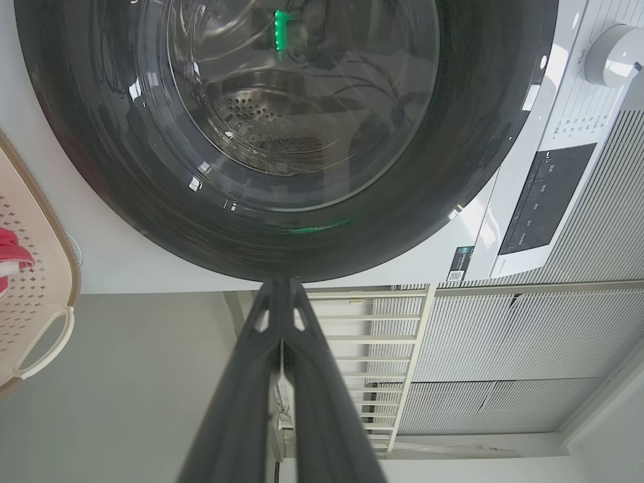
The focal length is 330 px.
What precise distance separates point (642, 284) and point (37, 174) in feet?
8.044

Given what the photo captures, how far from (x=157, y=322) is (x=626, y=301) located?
2272 mm

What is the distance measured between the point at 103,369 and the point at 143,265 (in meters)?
0.379

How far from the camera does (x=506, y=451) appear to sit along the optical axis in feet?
8.590

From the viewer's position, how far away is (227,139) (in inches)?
15.61

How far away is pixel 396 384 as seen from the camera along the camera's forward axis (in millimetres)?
2125

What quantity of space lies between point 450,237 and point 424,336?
170.0cm

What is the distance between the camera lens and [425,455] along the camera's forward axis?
2.613 meters

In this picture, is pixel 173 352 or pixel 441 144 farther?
pixel 173 352

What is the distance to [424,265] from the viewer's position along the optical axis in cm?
49.8

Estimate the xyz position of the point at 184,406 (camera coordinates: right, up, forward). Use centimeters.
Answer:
(-47.3, -57.3, 108.8)

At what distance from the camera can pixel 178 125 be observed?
0.376 metres

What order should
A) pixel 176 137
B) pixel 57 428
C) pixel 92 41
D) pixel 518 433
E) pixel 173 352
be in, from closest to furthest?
pixel 92 41 → pixel 176 137 → pixel 57 428 → pixel 173 352 → pixel 518 433

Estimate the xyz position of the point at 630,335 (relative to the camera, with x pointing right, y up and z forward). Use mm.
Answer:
(1761, -535, 2019)

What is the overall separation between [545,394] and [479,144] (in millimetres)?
2677

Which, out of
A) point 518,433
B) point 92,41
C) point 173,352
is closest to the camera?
point 92,41

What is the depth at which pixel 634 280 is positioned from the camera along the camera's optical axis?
1.761 m

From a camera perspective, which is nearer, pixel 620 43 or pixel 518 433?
pixel 620 43

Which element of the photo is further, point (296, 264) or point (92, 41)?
point (296, 264)

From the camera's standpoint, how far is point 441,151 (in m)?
0.367

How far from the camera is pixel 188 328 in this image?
1.169 meters

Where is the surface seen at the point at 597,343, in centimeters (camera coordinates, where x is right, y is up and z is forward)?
(160.2, -59.3, 205.8)

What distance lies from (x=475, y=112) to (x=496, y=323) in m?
1.905
